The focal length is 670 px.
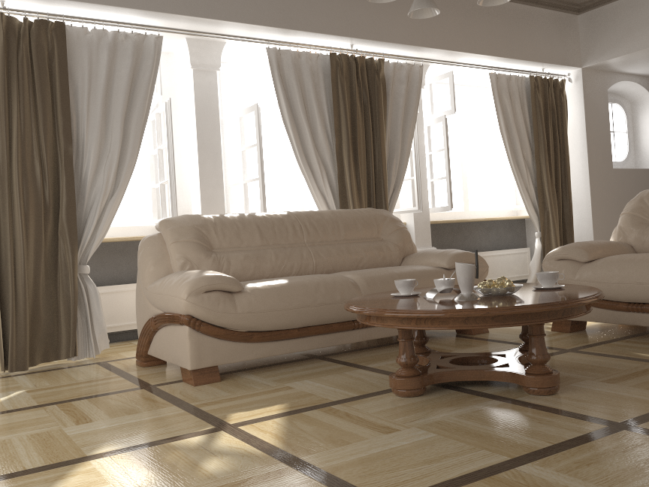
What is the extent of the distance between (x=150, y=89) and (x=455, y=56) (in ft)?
9.56

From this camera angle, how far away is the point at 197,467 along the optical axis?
6.96 ft

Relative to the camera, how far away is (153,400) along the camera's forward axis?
3.11m

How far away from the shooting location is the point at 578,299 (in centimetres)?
263

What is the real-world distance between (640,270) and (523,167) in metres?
3.03

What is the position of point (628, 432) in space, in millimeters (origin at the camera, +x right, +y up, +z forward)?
(990, -615, 2165)

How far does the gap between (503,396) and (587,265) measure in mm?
1650

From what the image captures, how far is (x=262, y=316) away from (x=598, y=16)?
204 inches

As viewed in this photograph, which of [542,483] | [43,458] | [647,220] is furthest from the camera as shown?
[647,220]

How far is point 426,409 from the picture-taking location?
103 inches

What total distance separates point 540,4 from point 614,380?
474 cm

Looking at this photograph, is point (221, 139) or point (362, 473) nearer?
point (362, 473)

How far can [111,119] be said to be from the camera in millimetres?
4545

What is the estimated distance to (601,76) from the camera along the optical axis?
7.03 meters

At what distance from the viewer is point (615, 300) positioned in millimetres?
3871

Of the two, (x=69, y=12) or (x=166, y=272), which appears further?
(x=69, y=12)

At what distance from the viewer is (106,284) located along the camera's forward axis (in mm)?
5179

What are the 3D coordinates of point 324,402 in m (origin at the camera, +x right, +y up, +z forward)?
(0.00, -0.67, 2.84)

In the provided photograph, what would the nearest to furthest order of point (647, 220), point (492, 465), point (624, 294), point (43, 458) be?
point (492, 465)
point (43, 458)
point (624, 294)
point (647, 220)

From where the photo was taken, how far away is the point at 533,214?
6676 millimetres

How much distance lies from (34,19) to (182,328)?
101 inches

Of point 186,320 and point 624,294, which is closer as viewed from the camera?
point 186,320

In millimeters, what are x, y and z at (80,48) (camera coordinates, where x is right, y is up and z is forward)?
(-1615, 1293, 4423)
